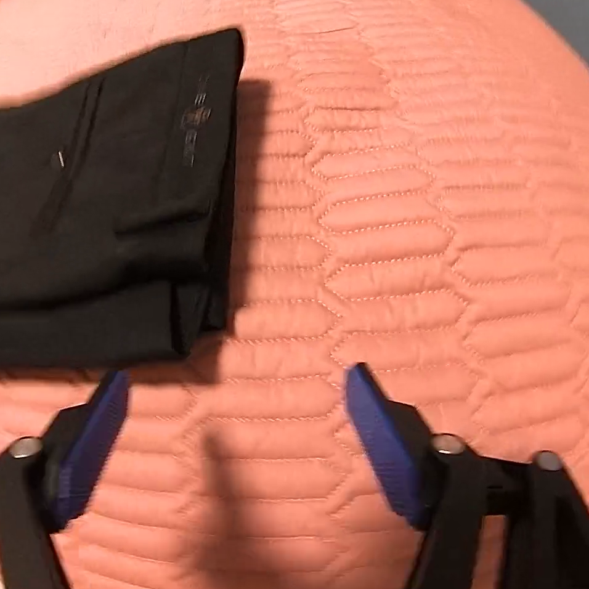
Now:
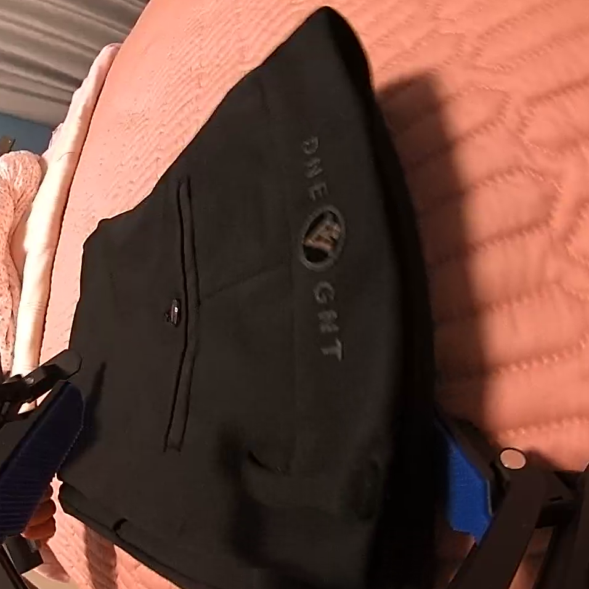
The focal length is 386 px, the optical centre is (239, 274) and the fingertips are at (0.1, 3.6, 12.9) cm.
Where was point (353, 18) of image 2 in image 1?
[244, 40]
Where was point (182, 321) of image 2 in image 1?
[67, 162]
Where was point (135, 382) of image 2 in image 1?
[4, 205]
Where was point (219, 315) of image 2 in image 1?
[104, 155]
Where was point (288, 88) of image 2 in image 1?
[202, 53]
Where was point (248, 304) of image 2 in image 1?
[131, 147]
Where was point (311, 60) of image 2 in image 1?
[221, 47]
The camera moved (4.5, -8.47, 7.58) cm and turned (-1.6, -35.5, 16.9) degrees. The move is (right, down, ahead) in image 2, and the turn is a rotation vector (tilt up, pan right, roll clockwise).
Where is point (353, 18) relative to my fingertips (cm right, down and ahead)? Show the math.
In image 1: (244, 40)
Lens distortion: too large to triangulate
Depth ≈ 16.3 cm
Right of the camera ≈ 6.0 cm
Down from the camera ≈ -13.4 cm
Offset = (right, down, depth) − fingertips = (6.0, -13.4, 16.3) − (0.1, 3.6, 12.9) = (5.9, -17.0, 3.4) cm
Between the fingers? no
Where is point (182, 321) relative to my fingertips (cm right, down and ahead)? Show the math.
In image 1: (67, 162)
Lens distortion: significant, but it mostly cancels in the depth
With the camera's turn undone = (67, 162) rotated by (1.6, 35.5, -16.9) degrees = (289, 177)
Shift in y = 177 − 321 = -144 px
Pixels from centre = 177 − 274 = -97 px
Depth = (focal length × move down − pixels from centre × move ahead) / shift = (386 × (-8.47) − (-97) × 7.58) / (-144) = (-3269.42 − (-735.26)) / (-144) = -2534.16 / (-144) = 17.6 cm
Right of the camera = (x − centre x) × depth / focal length = (182 − 239) × 17.6 / 386 = -2.6 cm
Down from the camera = (y − centre y) × depth / focal length = (321 − 274) × 17.6 / 386 = 2.1 cm
Offset = (right, down, depth) − fingertips = (-2.6, 2.1, 17.6) − (0.1, 3.6, 12.9) = (-2.7, -1.5, 4.7) cm
Between the fingers? no
